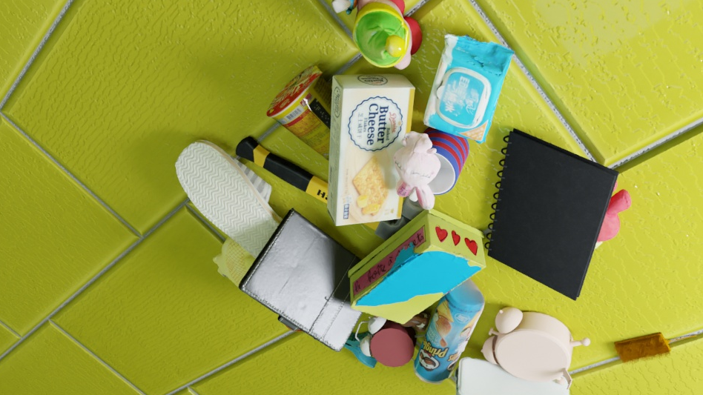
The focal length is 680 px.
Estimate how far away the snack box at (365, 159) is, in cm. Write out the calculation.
Opposite edges: (374, 74), (367, 223)
Actual size ≈ 21.2 cm
Apparent size = sqrt((374 - 367)^2 + (223 - 74)^2) = 149 px
Depth = focal length * actual size / apparent size = 680 * 21.2 / 149 = 96.8 cm
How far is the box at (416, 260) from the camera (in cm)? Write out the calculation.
Opposite edges: (354, 309), (471, 227)
Actual size ≈ 23.3 cm
Apparent size = sqrt((471 - 354)^2 + (309 - 227)^2) = 143 px
Depth = focal length * actual size / apparent size = 680 * 23.3 / 143 = 110.8 cm
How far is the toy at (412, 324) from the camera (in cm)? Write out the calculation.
Opposite edges: (381, 328), (430, 316)
Actual size ≈ 9.2 cm
Apparent size = sqrt((430 - 381)^2 + (328 - 316)^2) = 50 px
Depth = focal length * actual size / apparent size = 680 * 9.2 / 50 = 125.1 cm
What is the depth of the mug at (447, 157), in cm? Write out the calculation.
Opposite edges: (431, 127), (437, 195)
Actual size ≈ 9.9 cm
Apparent size = sqrt((437 - 431)^2 + (195 - 127)^2) = 68 px
Depth = focal length * actual size / apparent size = 680 * 9.9 / 68 = 99.0 cm
